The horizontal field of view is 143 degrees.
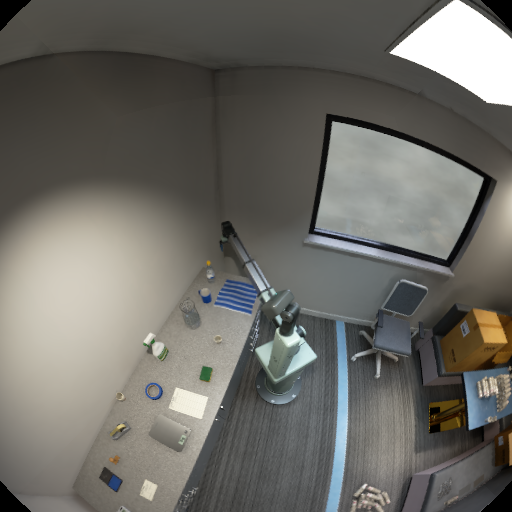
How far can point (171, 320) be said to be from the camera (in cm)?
140.0

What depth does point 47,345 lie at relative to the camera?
47.0cm

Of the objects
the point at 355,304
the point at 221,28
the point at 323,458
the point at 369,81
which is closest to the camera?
the point at 221,28

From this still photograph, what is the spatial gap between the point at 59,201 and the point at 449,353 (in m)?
3.226

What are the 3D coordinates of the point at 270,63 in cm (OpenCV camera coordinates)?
(10.1, -133.9, 97.9)

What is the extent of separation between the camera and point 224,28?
442 millimetres

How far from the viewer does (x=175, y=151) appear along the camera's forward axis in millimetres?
1105

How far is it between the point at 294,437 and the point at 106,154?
248.8 cm

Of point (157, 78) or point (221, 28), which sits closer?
point (221, 28)

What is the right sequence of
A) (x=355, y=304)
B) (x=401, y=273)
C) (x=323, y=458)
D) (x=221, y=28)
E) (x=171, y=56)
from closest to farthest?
(x=221, y=28), (x=171, y=56), (x=323, y=458), (x=401, y=273), (x=355, y=304)

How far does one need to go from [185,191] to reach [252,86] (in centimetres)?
96.0

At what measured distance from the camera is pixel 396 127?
104.0 centimetres

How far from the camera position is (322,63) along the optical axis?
0.838 metres

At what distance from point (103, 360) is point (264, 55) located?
1977mm

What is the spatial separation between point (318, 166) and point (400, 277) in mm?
1433

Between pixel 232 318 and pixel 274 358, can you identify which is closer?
pixel 274 358

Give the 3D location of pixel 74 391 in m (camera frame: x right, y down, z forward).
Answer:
(-0.903, 0.674, 0.569)

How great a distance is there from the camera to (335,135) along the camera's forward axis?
2.601 metres

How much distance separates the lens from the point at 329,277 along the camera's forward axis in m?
2.081

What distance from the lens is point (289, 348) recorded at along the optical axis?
0.822 meters

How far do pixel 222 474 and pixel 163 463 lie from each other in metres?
0.955

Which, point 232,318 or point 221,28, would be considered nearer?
point 221,28

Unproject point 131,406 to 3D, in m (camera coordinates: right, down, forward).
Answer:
(-0.767, 0.927, 0.858)
